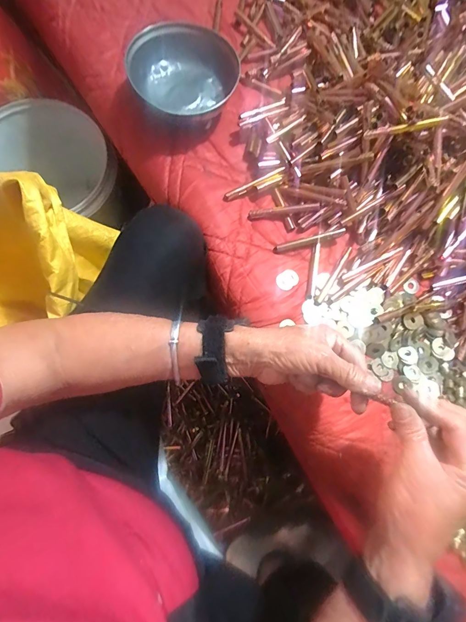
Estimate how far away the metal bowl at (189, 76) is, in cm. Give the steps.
Opposite edges: (126, 76), (240, 76)
Real span ~ 15.2 cm
Span in the image = 240 - 126 = 114 px
Focal length ~ 320 px
Distance = focal length * real span / span in the image = 320 * 15.2 / 114 = 42.7 cm
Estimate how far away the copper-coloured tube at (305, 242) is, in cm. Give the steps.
Opposite edges: (273, 251), (345, 231)
Real span ~ 9.8 cm
Span in the image = sqrt((345 - 273)**2 + (251 - 231)**2) = 75 px
Distance = focal length * real span / span in the image = 320 * 9.8 / 75 = 41.8 cm
